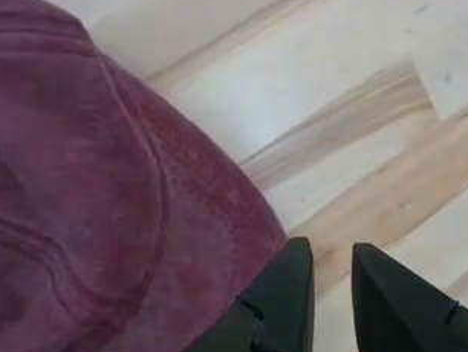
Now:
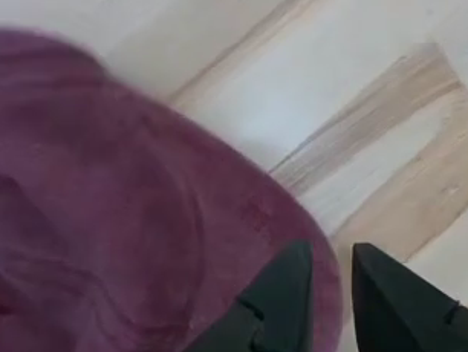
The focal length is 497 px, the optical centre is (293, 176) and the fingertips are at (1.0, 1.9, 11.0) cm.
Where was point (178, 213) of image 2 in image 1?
[146, 191]
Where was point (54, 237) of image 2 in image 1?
[19, 200]
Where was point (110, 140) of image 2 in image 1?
[90, 111]
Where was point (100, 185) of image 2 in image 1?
[73, 155]
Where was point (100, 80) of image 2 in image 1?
[87, 50]
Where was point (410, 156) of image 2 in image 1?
[374, 167]
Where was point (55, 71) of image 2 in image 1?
[44, 34]
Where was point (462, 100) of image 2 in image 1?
[430, 120]
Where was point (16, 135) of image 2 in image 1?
out of view
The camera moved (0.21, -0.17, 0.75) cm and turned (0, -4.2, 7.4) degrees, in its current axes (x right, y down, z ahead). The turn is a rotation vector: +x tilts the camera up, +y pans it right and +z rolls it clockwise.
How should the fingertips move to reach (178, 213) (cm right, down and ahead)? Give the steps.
In image 1: (146, 191)
Lens distortion: small
Corrected for the turn = (146, 191) rotated by (0, 4.2, -7.4) degrees = (188, 207)
Disparity in x = 188 - 178 = 10 px
Pixels from centre = 188 - 293 = -105 px
Depth = (focal length × move right - pixels from centre × move ahead) / disparity = (497 × 0.21 - (-105) × 0.75) / 10 = (104.37 - (-78.75)) / 10 = 183.12 / 10 = 18.3 cm
Right of the camera = (x - centre x) × depth / focal length = (178 - 293) × 18.3 / 497 = -4.2 cm
Down from the camera = (y - centre y) × depth / focal length = (213 - 176) × 18.3 / 497 = 1.4 cm
From the fingertips = (right, down, depth) - fingertips = (-4.2, 1.4, 18.3) - (1.0, 1.9, 11.0) = (-5.2, -0.5, 7.3) cm
Between the fingers? no
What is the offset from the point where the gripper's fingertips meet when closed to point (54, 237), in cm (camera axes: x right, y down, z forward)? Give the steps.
In image 1: (19, 200)
Lens distortion: small
Corrected for the turn = (19, 200) rotated by (0, 4.2, -7.4) degrees = (70, 231)
Disparity in x = 70 - 54 = 16 px
Pixels from centre = 70 - 293 = -223 px
Depth = (focal length × move right - pixels from centre × move ahead) / disparity = (497 × 0.21 - (-223) × 0.75) / 16 = (104.37 - (-167.25)) / 16 = 271.62 / 16 = 17.0 cm
Right of the camera = (x - centre x) × depth / focal length = (54 - 293) × 17.0 / 497 = -8.2 cm
Down from the camera = (y - centre y) × depth / focal length = (237 - 176) × 17.0 / 497 = 2.1 cm
From the fingertips = (right, down, depth) - fingertips = (-8.2, 2.1, 17.0) - (1.0, 1.9, 11.0) = (-9.2, 0.2, 6.0) cm
Between the fingers? no
